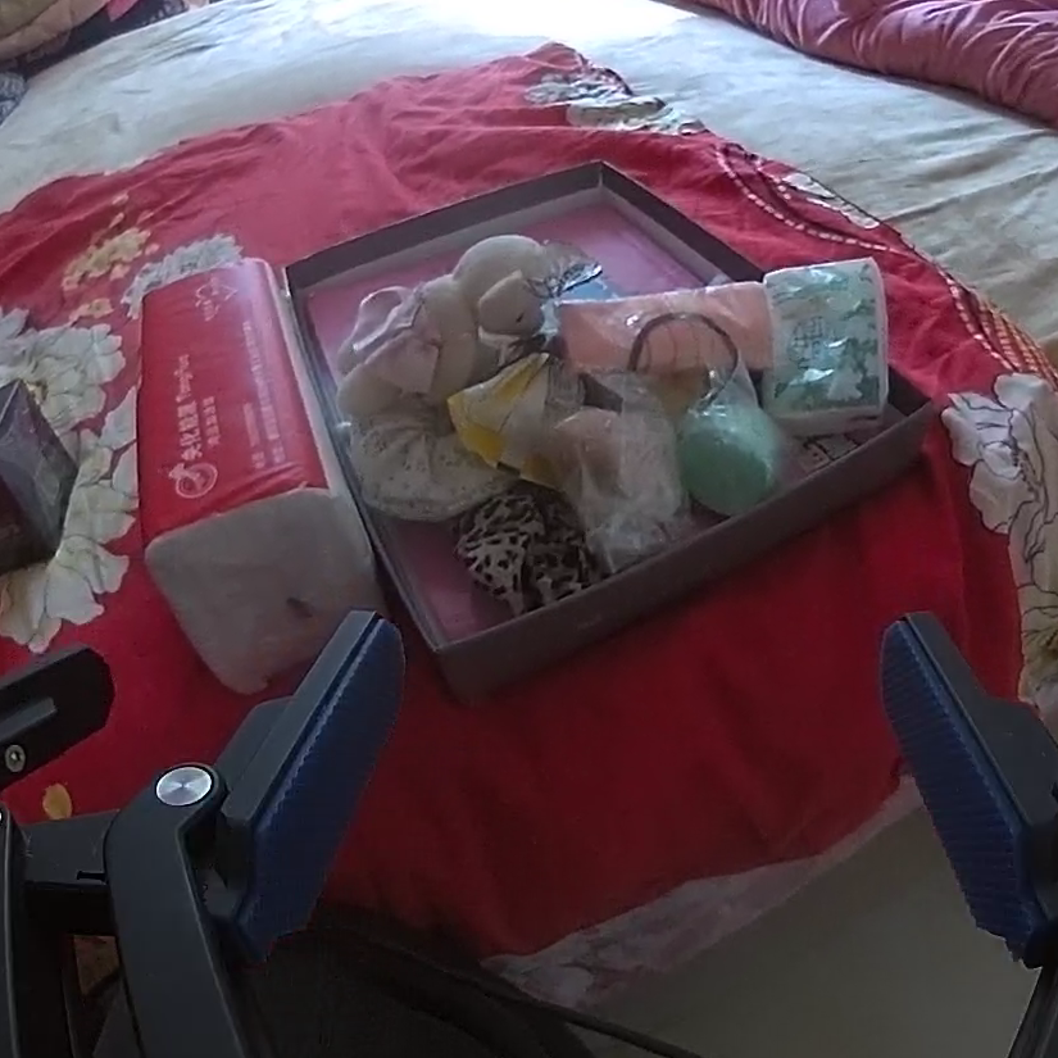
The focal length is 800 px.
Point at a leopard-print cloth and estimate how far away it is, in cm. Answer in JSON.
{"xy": [525, 544], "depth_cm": 27.7}
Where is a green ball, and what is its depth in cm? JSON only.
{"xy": [730, 454], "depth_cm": 28.9}
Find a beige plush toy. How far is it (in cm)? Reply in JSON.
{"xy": [461, 332], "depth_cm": 30.9}
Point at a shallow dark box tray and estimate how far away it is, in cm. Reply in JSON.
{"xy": [670, 577], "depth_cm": 28.2}
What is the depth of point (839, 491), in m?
0.31
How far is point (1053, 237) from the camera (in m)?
0.49
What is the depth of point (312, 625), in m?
0.27
